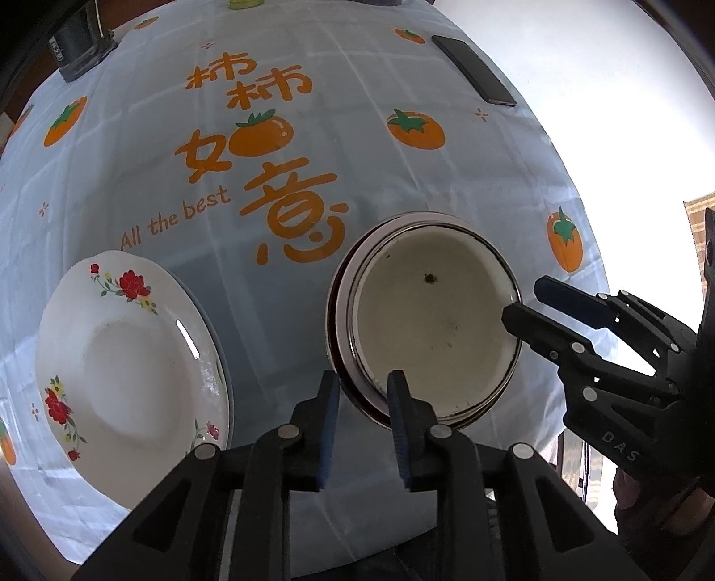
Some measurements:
nearest to cam (the spot at pixel (459,96)|the spot at pixel (289,221)):
The spot at pixel (289,221).
the spot at pixel (514,407) distance from viewpoint:
8.9 in.
the spot at pixel (556,175) vs the spot at pixel (308,84) closest:
The spot at pixel (308,84).
the spot at pixel (385,122) depth (from camera):
8.7 in.
point-to-point distance the spot at pixel (459,96)–the spot at pixel (403,537):
19.3 in.
